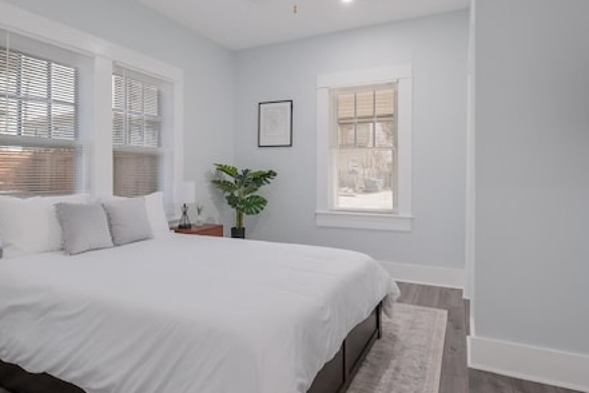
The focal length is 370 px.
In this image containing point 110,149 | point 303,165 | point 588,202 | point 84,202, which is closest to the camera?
point 588,202

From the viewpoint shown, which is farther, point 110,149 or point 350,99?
point 350,99

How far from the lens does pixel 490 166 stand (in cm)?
247

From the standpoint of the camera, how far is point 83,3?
3121 millimetres

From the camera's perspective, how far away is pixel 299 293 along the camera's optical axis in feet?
6.17

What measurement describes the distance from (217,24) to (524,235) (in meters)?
3.78

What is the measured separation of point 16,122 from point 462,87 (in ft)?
13.9

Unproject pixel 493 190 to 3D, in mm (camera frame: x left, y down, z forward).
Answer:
(-1256, -43, 2465)

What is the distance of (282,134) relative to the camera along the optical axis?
16.4 ft

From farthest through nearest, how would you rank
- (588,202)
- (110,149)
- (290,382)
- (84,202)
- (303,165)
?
(303,165)
(110,149)
(84,202)
(588,202)
(290,382)

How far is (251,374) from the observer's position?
132cm

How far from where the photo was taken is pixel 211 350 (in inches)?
55.4

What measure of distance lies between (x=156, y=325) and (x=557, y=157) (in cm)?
238

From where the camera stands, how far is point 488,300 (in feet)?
8.19

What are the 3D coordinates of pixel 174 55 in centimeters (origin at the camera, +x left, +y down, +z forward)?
(139, -162, 417)

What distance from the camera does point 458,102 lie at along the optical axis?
4.15 m

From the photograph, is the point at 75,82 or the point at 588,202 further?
the point at 75,82

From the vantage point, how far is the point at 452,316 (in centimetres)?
341

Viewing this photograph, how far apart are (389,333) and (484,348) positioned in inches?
28.3

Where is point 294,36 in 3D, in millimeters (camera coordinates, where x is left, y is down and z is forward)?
(13, -2066, 4779)

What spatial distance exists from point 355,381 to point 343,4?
3478 millimetres

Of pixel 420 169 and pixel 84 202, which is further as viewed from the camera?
pixel 420 169

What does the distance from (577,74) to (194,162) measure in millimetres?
3752
